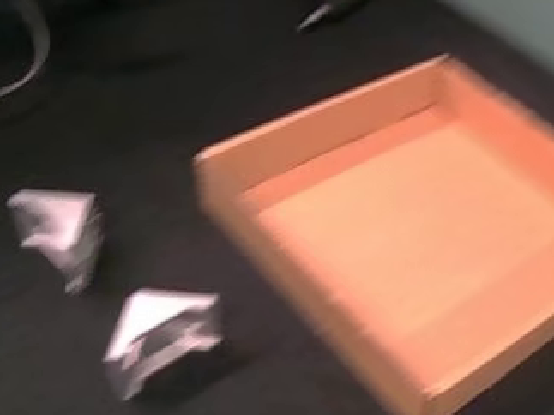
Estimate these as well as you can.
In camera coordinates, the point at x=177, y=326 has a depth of 34 centimetres.
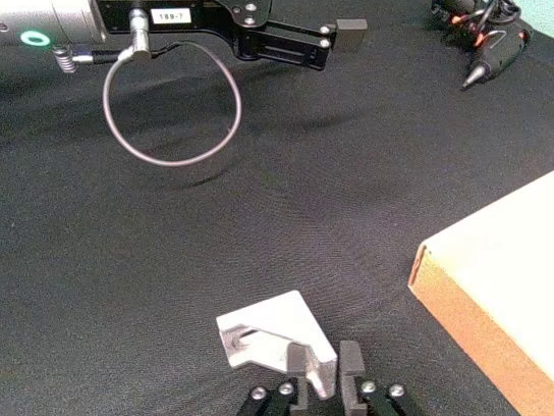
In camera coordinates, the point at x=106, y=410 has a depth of 19 centimetres.
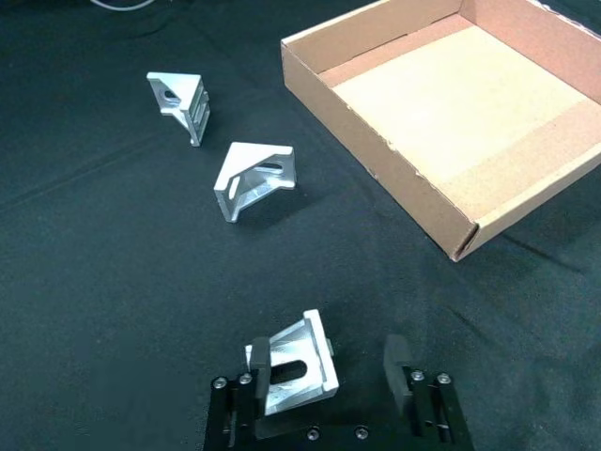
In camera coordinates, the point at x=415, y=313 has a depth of 21 centimetres.
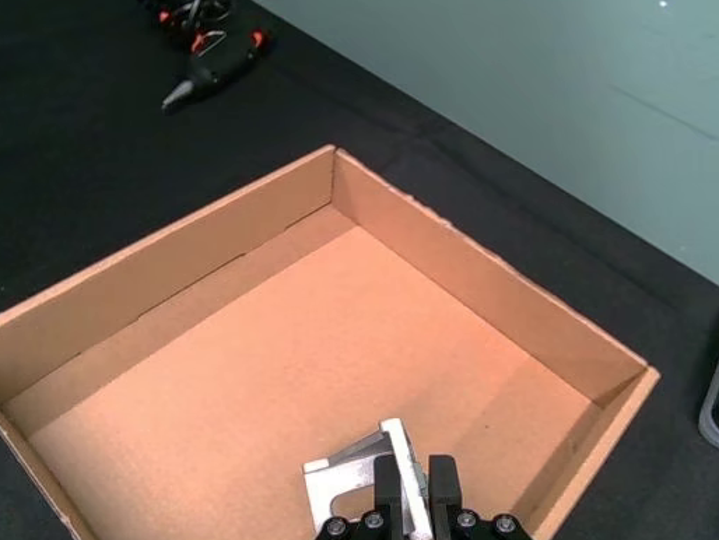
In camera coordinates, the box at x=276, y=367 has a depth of 26 centimetres.
